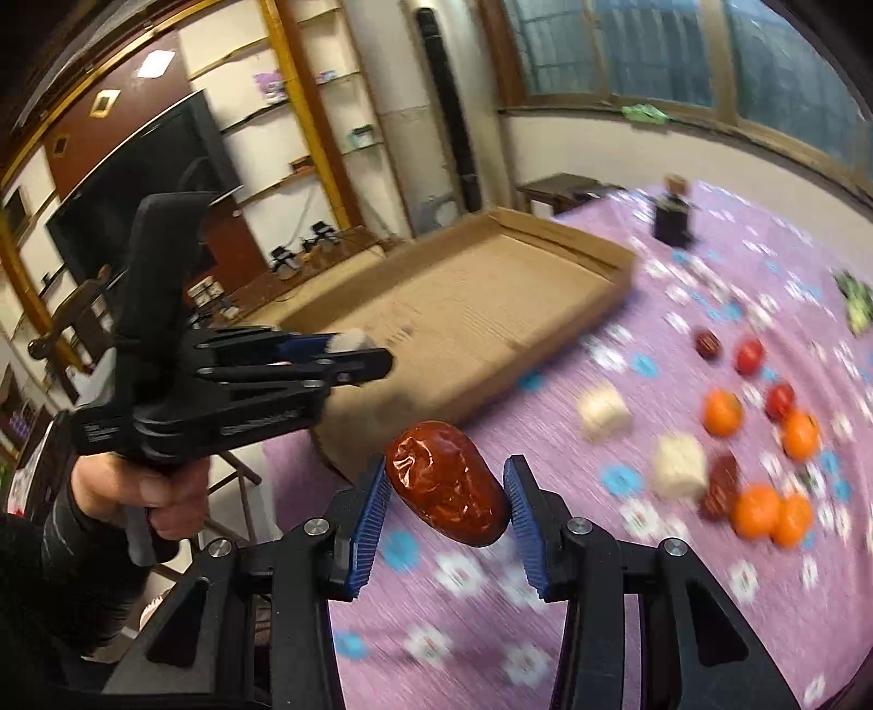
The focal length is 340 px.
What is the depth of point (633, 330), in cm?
25.8
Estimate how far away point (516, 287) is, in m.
0.32
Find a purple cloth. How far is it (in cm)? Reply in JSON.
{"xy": [468, 601], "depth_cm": 14.7}
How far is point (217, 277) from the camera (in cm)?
163.4
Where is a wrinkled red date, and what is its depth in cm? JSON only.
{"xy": [445, 483], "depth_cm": 10.0}
